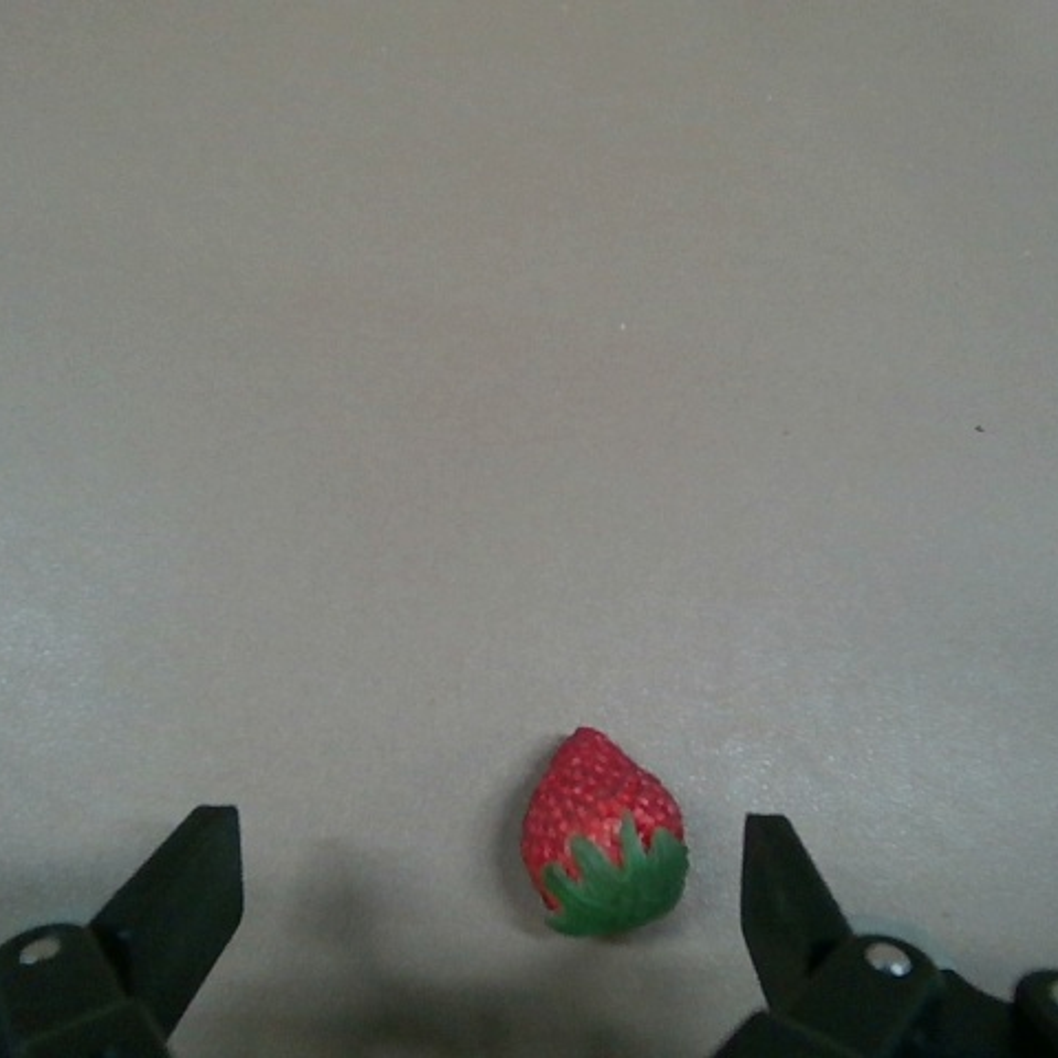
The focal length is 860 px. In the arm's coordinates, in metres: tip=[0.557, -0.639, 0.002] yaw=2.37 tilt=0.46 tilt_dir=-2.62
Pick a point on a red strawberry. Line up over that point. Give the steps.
Red strawberry: pixel (600, 832)
Spot straight below the gripper: (490, 861)
Gap right in the image ≈ 0.018 m
Gap up in the image ≈ 0.005 m
Image right, in the arm's axes = (cos(yaw), sin(yaw)) = (cos(2.37), sin(2.37)) = (-0.717, 0.697)
Image up, in the arm's axes = (-sin(yaw), cos(yaw)) = (-0.697, -0.717)
Move = gap right × image right + gap up × image up = 0.018 × (-0.717, 0.697) + 0.005 × (-0.697, -0.717) = (-0.016, 0.009) m
Goal = tip + move = (0.557, -0.639) + (-0.016, 0.009) = (0.541, -0.630) m
Distance to move = √((-0.016)² + 0.009²) = 0.018 m
Lined up before the move (within 0.02 m)? 0.018 < 0.02, so yes
